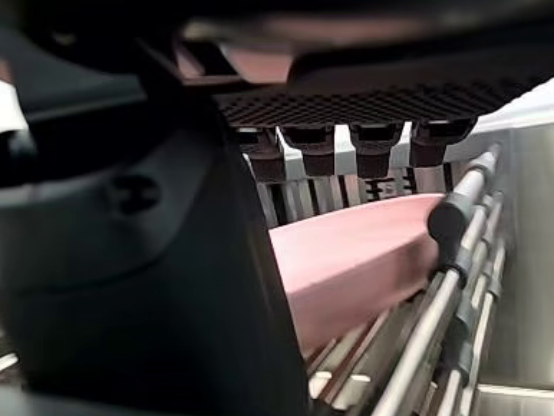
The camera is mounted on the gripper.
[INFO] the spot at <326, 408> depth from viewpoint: 7.8 cm
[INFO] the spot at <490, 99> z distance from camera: 7.3 cm
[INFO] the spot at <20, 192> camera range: 4.9 cm
